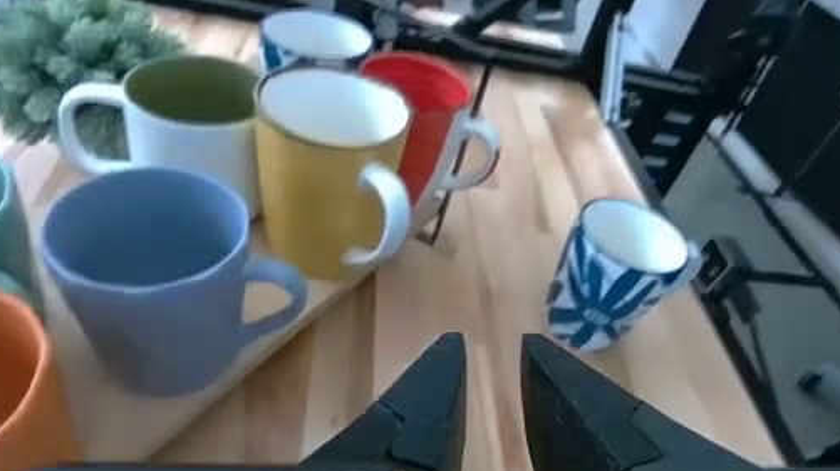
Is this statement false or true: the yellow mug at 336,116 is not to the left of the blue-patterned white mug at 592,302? false
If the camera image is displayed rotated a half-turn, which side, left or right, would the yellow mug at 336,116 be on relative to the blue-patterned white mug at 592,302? right
